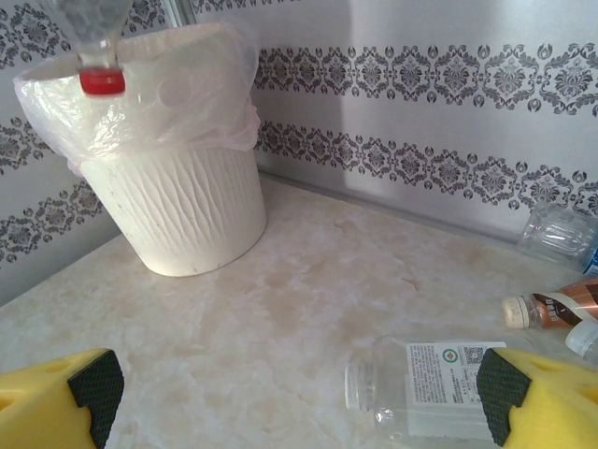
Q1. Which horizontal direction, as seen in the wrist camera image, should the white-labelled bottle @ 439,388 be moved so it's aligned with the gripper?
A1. left

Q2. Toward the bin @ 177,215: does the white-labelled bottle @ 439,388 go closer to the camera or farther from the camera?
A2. farther

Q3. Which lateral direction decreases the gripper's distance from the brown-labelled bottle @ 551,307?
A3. right

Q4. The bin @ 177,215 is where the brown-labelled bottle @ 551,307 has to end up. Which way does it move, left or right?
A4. left

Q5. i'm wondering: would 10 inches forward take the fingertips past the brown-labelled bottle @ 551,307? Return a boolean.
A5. True

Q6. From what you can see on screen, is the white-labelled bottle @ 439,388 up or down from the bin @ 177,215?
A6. down

